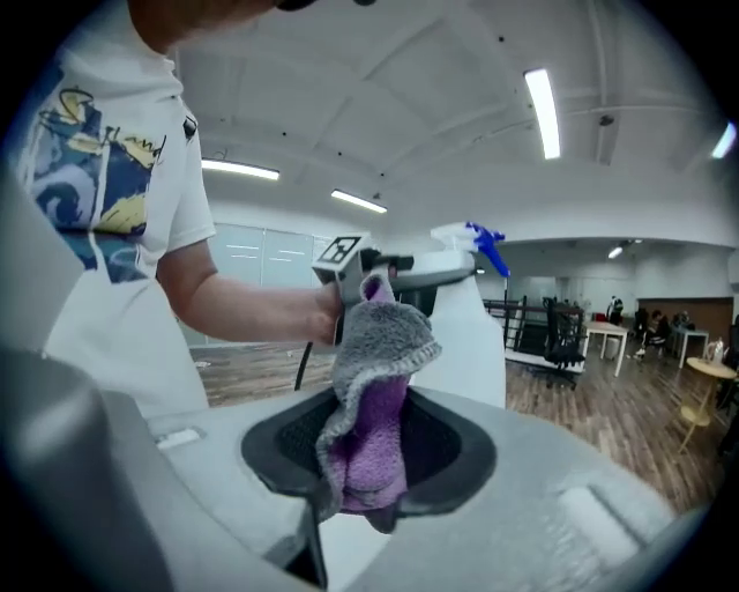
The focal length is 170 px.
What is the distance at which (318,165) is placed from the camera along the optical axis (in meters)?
2.87

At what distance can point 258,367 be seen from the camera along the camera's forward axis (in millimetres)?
2129

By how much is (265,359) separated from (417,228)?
4191 mm

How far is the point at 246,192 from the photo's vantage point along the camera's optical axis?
272.8 centimetres

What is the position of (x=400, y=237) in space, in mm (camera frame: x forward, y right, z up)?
(4506, 700, 1578)

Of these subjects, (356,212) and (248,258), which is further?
(356,212)

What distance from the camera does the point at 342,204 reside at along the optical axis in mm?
4068

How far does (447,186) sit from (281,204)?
3547 mm

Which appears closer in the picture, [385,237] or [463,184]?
[463,184]

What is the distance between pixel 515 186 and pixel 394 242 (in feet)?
10.25

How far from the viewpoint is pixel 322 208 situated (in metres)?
3.77

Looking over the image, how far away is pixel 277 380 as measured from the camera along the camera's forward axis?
1.85 meters

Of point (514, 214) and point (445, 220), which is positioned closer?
point (514, 214)

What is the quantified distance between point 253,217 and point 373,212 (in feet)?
10.11

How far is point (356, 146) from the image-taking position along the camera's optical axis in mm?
2509

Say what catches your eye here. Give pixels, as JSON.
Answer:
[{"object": "bottle", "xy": [468, 318]}]

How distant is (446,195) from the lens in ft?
10.80

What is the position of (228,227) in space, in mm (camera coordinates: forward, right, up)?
(2609, -2758, 1313)
